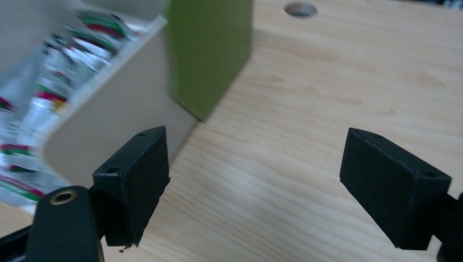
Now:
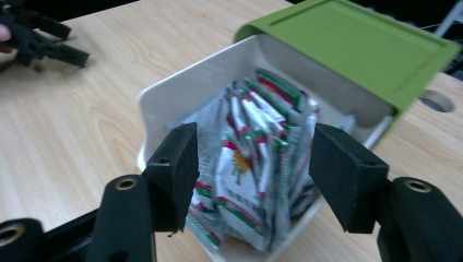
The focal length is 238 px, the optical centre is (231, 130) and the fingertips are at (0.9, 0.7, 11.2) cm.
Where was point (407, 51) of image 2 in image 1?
out of view
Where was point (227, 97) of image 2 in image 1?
[48, 52]
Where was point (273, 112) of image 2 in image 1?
[101, 51]
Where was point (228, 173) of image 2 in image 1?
[45, 123]
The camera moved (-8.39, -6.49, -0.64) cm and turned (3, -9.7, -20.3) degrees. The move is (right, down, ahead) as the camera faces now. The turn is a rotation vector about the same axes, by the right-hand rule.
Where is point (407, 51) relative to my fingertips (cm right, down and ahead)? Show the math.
In image 1: out of view, so can't triangulate
Depth ≈ 19.9 cm
Right of the camera ≈ 14.9 cm
Down from the camera ≈ -6.7 cm
Offset = (right, down, depth) - fingertips = (14.9, -6.7, 19.9) - (0.9, 0.7, 11.2) = (14.0, -7.4, 8.7) cm
Is that point where the fingertips would close? no
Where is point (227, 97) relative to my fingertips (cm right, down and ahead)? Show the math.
In image 1: (48, 52)
Lens distortion: small
With the camera's turn undone = (48, 52) rotated by (-3, 9.7, 20.3) degrees = (138, 27)
Shift in x = 138 - 227 = -89 px
Pixels from centre = 138 - 231 = -93 px
Depth = (focal length * move right - pixels from centre * move ahead) / shift = (238 * (-8.39) - (-93) * (-0.64)) / (-89) = (-1996.82 - 59.52) / (-89) = -2056.34 / (-89) = 23.1 cm
Right of the camera = (x - centre x) * depth / focal length = (227 - 231) * 23.1 / 238 = -0.4 cm
Down from the camera = (y - centre y) * depth / focal length = (97 - 130) * 23.1 / 238 = -3.2 cm
Offset = (right, down, depth) - fingertips = (-0.4, -3.2, 23.1) - (0.9, 0.7, 11.2) = (-1.3, -3.9, 11.9) cm
Is that point where the fingertips would close? no
